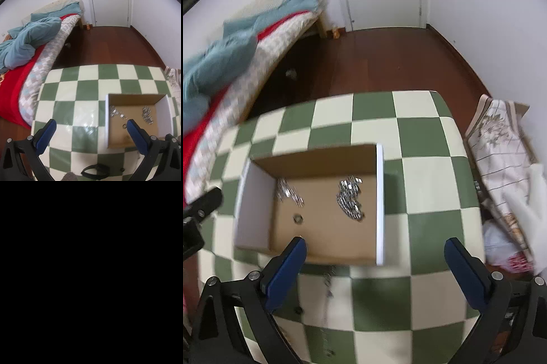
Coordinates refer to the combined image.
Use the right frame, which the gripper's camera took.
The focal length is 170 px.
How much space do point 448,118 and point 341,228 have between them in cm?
25.0

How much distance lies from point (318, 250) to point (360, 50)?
5.164ft

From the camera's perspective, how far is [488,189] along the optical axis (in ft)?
1.51

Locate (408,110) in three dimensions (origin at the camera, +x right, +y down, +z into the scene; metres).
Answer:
(0.075, -0.126, 0.278)

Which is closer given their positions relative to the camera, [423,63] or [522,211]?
[522,211]

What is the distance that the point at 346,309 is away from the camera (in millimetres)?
178

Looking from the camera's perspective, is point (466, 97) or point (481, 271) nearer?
point (481, 271)

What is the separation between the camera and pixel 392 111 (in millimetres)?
280

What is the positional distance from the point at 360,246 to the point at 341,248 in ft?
0.08

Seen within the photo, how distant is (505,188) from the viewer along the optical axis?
0.42 metres

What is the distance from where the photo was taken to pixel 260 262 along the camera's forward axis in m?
0.21

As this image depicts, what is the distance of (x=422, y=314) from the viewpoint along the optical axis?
0.16 m

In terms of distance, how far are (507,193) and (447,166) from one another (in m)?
0.38

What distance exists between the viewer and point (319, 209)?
0.762 ft

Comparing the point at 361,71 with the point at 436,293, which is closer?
the point at 436,293

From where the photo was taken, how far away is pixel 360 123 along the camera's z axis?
10.99 inches

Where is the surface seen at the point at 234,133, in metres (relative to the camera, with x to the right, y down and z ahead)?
(-0.339, -0.130, 0.339)
